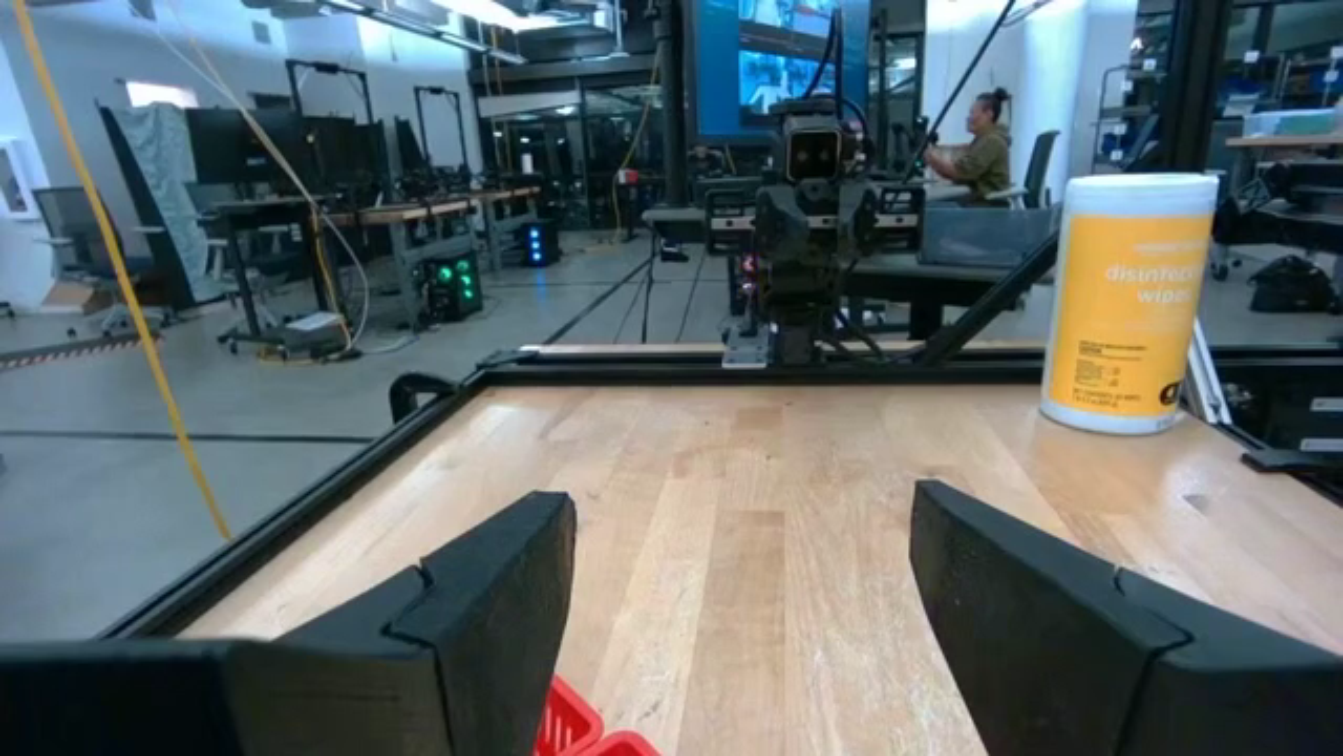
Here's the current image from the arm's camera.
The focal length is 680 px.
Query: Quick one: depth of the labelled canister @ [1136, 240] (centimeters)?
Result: Approximately 53.1 cm.
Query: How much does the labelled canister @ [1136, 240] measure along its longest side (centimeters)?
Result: Around 20.9 cm, longest side.
